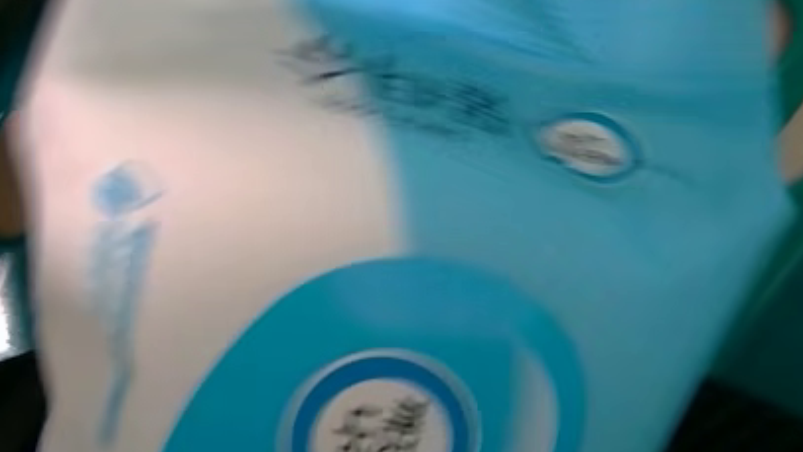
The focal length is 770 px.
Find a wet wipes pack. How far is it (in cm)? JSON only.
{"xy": [407, 226], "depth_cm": 7.7}
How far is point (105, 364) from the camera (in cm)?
7.7
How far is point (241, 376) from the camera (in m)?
0.08
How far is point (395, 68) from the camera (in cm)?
8.3
